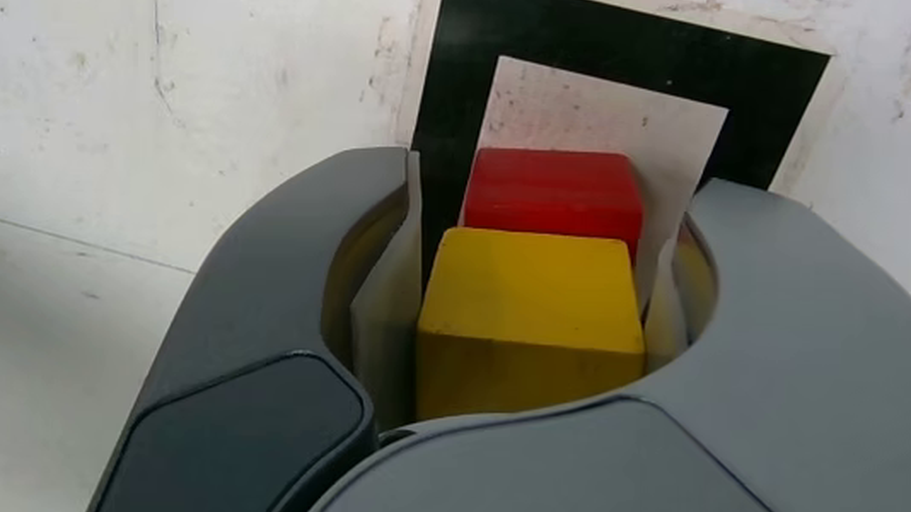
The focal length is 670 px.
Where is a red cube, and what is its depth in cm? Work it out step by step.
Position in the image: (529, 192)
Edge pixels: (472, 175), (642, 210)
Apparent size = √((642 − 472)² + (210 − 175)²) = 174 px
Actual size ≈ 4.1 cm
Distance = focal length × actual size / apparent size = 670 × 4.1 / 174 = 15.8 cm
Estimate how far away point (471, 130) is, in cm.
18.7
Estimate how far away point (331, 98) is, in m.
0.189
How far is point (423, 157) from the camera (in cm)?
19.2
